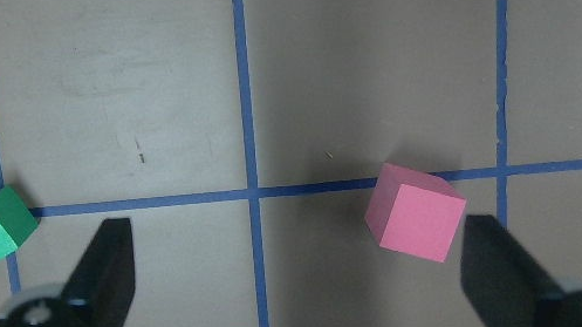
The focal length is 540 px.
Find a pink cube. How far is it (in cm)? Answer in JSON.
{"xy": [413, 215], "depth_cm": 46.7}
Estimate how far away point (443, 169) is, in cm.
51.6
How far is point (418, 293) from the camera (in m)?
0.537
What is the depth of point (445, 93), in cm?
50.5
